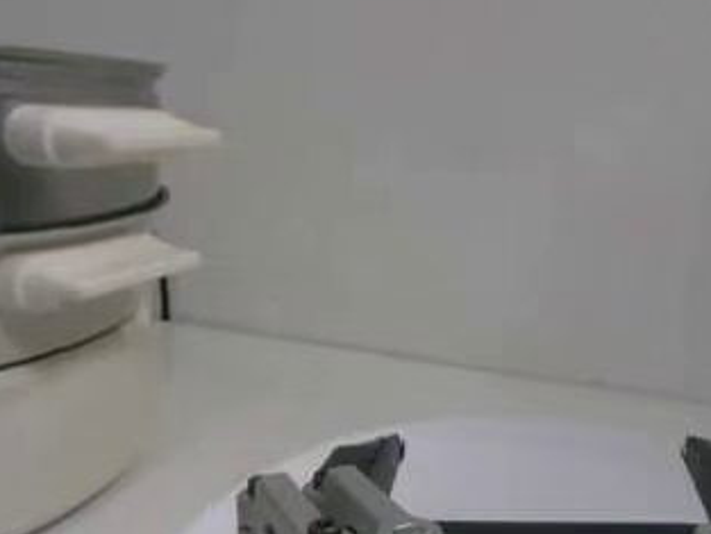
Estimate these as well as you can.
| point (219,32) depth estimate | 646 millimeters |
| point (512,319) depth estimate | 599 millimeters |
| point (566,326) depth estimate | 583 millimeters |
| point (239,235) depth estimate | 675 millimeters |
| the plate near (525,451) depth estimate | 431 millimeters |
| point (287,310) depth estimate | 673 millimeters |
